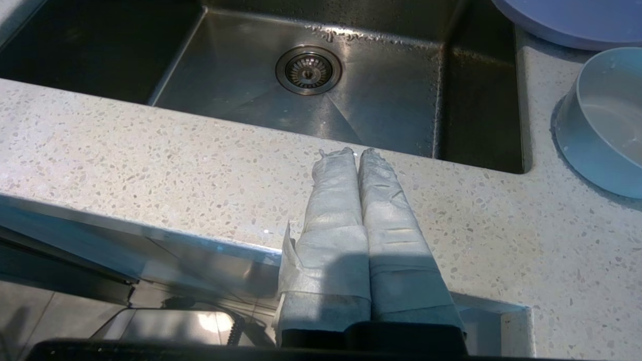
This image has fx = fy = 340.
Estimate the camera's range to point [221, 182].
0.254 metres.
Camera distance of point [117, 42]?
0.476 metres.
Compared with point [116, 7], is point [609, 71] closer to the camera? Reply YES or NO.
YES.
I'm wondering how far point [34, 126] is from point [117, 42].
0.258 metres.
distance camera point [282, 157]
0.266 metres.
